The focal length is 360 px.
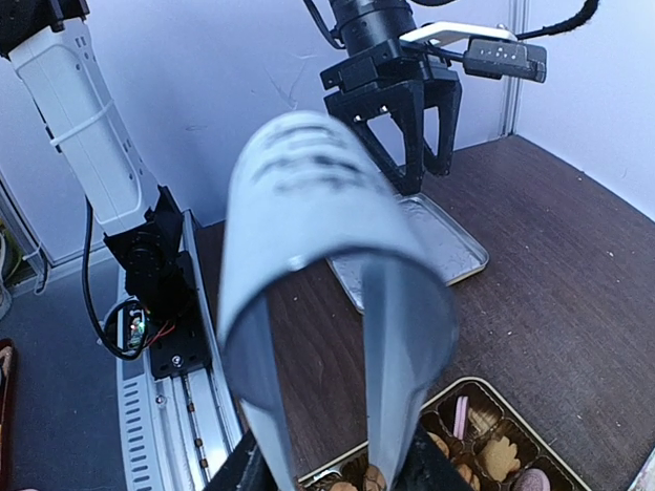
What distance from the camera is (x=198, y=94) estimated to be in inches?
18.90

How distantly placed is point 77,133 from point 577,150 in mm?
809

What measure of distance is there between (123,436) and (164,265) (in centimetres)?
18.5

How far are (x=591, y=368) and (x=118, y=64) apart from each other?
0.70 metres

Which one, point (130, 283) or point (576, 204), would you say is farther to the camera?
point (576, 204)

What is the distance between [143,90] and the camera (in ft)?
1.44

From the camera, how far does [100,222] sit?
0.28 m

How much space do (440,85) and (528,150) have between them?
52.4 centimetres

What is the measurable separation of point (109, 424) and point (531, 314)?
47.9 cm

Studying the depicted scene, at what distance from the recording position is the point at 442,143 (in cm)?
27.3

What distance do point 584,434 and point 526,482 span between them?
0.10 metres

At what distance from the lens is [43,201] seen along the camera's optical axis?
446 mm

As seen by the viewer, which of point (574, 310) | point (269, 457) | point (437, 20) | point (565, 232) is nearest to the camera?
point (269, 457)

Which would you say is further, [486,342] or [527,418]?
[486,342]

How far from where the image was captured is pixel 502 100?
0.70 metres

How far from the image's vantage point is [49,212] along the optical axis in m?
0.46

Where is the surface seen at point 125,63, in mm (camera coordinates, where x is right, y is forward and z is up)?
(-288, 405, 258)

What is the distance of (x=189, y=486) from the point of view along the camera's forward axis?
9.88 inches

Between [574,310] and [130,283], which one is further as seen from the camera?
[574,310]

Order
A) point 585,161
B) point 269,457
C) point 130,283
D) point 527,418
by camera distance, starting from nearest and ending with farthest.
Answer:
point 269,457, point 527,418, point 130,283, point 585,161

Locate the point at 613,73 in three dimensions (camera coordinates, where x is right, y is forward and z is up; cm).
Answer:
(51.4, 44.3, 30.9)

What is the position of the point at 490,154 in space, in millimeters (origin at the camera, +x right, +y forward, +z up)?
(321, 636, 179)

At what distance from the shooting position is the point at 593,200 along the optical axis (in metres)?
0.50
